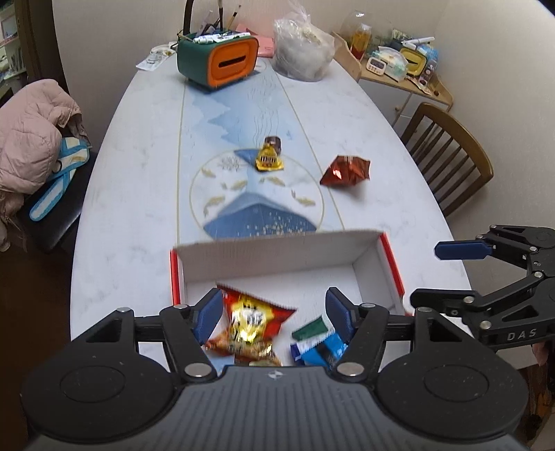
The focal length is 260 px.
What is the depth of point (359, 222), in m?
0.484
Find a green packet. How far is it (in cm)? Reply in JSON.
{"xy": [309, 330], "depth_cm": 35.0}
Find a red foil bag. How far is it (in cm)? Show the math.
Position in the image: (347, 172)
Edges: (325, 171), (369, 173)
Size in pixels = √((369 - 325)² + (173 - 171)²) = 44 px
True size ≈ 8.6 cm
Distance = focal length × true size / size in pixels = 260 × 8.6 / 44 = 50.8 cm
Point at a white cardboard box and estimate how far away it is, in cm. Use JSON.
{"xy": [278, 253], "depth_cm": 34.1}
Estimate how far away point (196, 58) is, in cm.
53.1
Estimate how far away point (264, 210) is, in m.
0.457
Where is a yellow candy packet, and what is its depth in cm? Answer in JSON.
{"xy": [269, 160], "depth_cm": 49.6}
